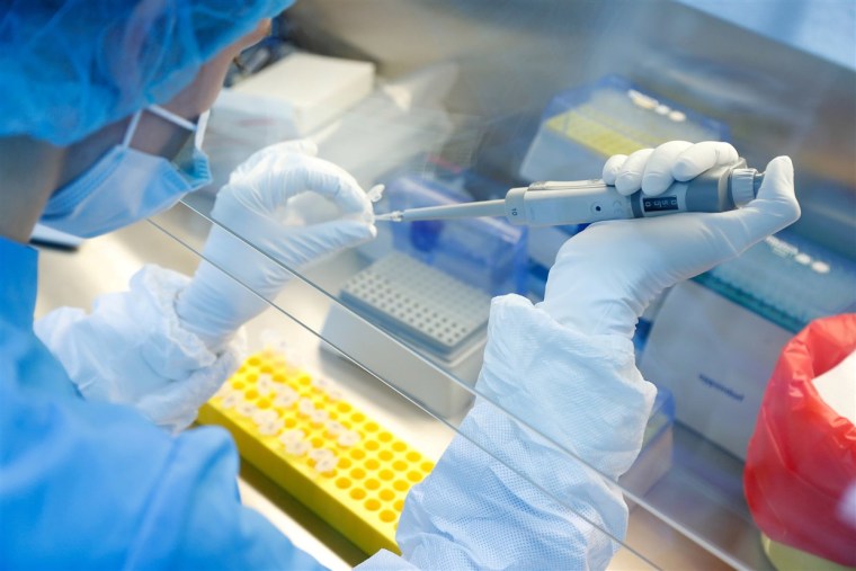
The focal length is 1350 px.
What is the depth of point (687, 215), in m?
0.767
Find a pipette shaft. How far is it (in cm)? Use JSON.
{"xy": [602, 199], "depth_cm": 78.6}
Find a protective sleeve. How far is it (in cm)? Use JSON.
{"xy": [140, 350], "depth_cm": 95.6}
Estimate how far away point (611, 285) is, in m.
0.786
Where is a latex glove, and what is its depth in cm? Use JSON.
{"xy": [662, 242], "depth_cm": 77.5}
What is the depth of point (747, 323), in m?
0.967
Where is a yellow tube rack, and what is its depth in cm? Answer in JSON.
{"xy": [318, 448], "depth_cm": 96.8}
